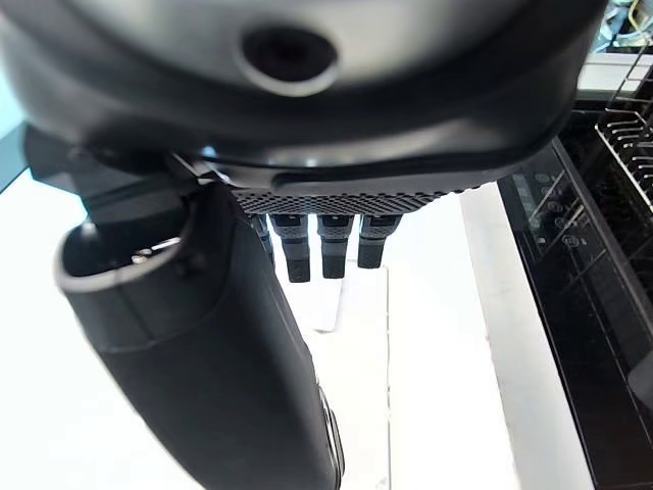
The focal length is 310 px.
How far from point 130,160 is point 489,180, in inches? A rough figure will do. About 3 inches
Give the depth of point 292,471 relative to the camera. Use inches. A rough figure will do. About 3 inches
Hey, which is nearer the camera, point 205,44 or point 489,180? Point 205,44
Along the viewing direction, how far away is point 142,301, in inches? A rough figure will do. About 2 inches
